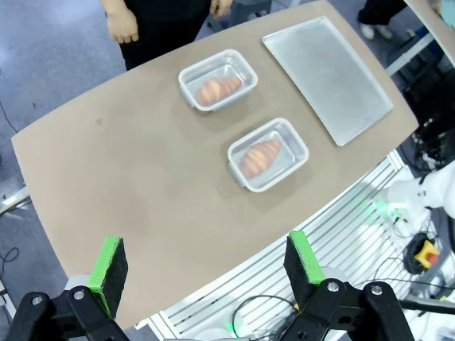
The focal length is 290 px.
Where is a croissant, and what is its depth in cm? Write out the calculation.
Location: (215, 90)
Edge pixels: (213, 79), (223, 99)
Size in pixels = √((223 − 213)² + (99 − 79)²) = 22 px
True size ≈ 5.9 cm
Distance = focal length × true size ÷ size in pixels = 290 × 5.9 ÷ 22 = 77.8 cm
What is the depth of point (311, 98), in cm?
80.5
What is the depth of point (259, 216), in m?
0.70
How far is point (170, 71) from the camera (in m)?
0.78
